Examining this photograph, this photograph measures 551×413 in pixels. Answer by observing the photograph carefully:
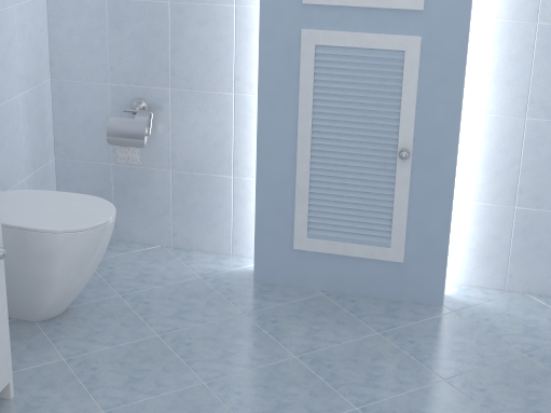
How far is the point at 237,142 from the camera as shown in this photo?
3.66 m

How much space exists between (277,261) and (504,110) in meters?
0.97

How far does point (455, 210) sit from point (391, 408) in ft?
3.13

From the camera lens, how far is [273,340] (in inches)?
126

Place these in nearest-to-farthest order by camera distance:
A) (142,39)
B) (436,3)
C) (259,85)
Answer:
(436,3) → (259,85) → (142,39)

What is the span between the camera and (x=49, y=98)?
3750 mm

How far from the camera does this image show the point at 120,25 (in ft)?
11.8

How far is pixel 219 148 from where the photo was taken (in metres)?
3.68

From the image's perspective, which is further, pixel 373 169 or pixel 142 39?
pixel 142 39

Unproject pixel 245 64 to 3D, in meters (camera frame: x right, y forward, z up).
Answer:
(-0.11, 3.54, 0.53)

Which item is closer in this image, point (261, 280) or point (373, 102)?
point (373, 102)

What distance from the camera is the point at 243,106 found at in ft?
11.8

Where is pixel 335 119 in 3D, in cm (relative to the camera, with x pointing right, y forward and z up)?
(21, 332, 30)

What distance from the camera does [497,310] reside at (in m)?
3.47

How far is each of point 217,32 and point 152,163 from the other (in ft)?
1.97

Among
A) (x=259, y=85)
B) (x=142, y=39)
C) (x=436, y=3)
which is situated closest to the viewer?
(x=436, y=3)

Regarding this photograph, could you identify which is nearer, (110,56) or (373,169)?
(373,169)

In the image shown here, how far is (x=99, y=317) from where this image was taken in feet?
10.9

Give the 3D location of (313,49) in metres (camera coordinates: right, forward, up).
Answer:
(0.13, 3.25, 0.54)

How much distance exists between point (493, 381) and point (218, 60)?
150 cm

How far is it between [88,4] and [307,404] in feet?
5.72

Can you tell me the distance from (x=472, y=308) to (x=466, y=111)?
0.70 meters

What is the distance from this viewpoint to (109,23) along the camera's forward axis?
3.61 m
